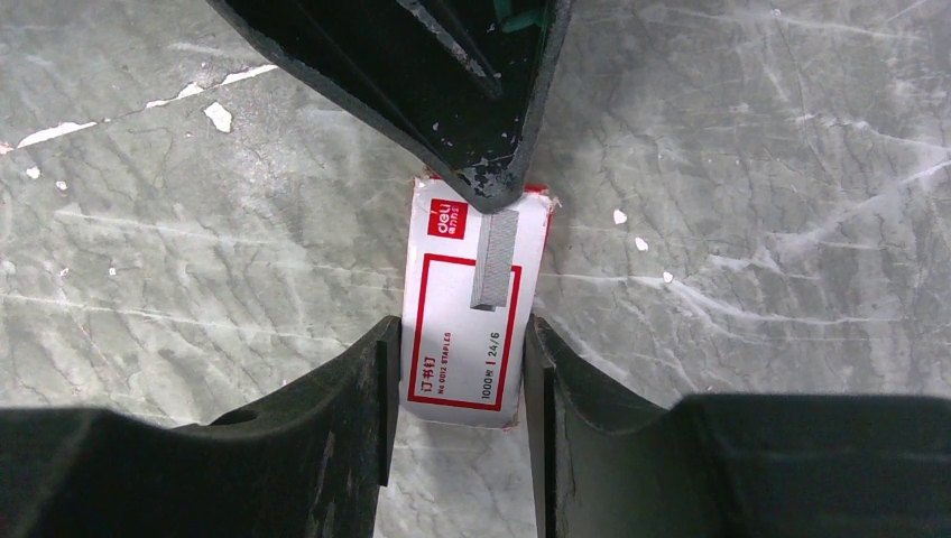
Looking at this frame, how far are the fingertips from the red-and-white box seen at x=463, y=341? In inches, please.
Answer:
I estimate 0.5 inches.
